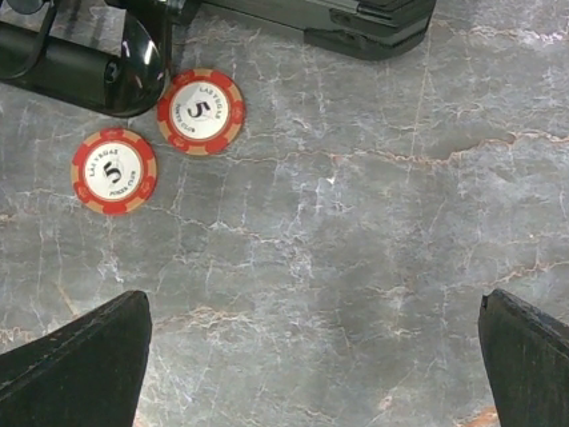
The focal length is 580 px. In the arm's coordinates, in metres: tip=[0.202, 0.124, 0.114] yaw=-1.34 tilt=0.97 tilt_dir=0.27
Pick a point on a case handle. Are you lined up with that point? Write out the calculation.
Case handle: at (24, 55)
Going straight down, the gripper lands at: (330, 295)
Gap right in the image ~ -0.130 m
Gap up in the image ~ 0.101 m
Image right, in the arm's axes = (cos(yaw), sin(yaw)) = (cos(-1.34), sin(-1.34)) = (0.229, -0.973)
Image up, in the arm's axes = (-sin(yaw), cos(yaw)) = (0.973, 0.229)
Move = gap right * image right + gap up * image up = -0.130 * (0.229, -0.973) + 0.101 * (0.973, 0.229) = (0.069, 0.150) m
Goal = tip + move = (0.202, 0.124) + (0.069, 0.150) = (0.271, 0.274) m
Length of the move = sqrt(0.069**2 + 0.150**2) = 0.165 m
Lined up (within 0.02 m)? 0.165 >= 0.02, so no
